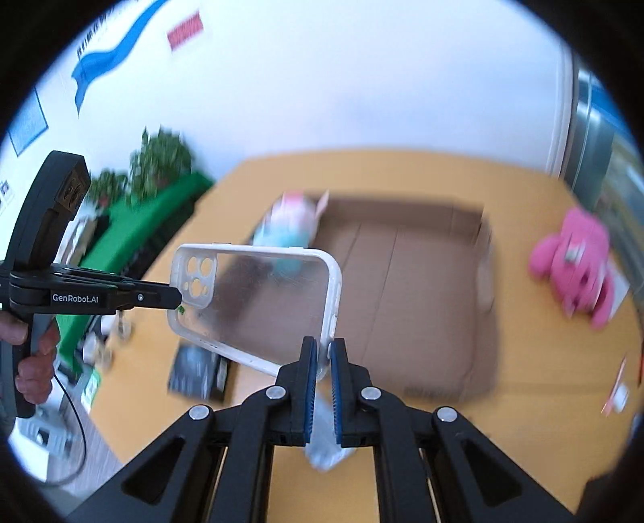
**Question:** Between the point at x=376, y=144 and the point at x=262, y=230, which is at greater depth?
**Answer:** point at x=376, y=144

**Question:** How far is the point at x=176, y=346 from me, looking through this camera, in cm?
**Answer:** 44.0

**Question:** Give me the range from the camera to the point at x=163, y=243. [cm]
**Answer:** 116.6

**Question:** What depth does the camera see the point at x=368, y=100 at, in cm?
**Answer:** 68.7

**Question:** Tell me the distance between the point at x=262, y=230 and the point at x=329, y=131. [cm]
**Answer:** 60.8

